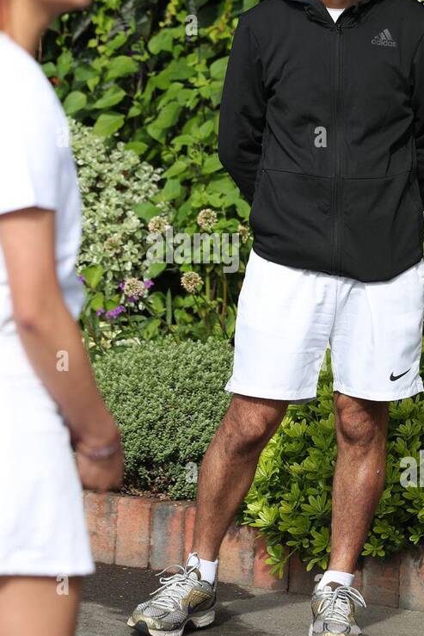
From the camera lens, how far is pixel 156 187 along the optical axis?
15.3 m

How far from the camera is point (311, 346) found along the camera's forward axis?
8.87 m

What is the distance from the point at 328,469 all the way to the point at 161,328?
5.19 meters

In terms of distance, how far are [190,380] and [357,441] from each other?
2405 millimetres

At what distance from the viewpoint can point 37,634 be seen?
4.52 metres

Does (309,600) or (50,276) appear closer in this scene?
(50,276)

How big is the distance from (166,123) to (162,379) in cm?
428

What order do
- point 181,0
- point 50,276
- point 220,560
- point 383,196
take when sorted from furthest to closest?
1. point 181,0
2. point 220,560
3. point 383,196
4. point 50,276

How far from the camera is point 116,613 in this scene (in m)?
9.49

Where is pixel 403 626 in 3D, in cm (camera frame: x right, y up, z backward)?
(58, -94, -927)

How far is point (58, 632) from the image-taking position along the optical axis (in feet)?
15.0

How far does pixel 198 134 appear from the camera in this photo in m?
15.2

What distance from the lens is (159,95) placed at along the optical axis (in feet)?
53.7

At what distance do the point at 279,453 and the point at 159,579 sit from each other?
84 cm

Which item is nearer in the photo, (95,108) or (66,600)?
(66,600)

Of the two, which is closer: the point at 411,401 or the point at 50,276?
the point at 50,276

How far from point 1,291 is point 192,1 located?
37.9 ft

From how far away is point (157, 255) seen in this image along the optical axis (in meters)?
14.8

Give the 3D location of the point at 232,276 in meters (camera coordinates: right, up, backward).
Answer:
(0.10, 0.20, -14.86)

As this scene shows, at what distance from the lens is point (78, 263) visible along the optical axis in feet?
48.6

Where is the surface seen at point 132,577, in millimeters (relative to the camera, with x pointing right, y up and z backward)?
(-270, -883, -10378)

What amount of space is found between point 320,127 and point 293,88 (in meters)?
0.14

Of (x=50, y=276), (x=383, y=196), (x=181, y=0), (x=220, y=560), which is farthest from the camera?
(x=181, y=0)
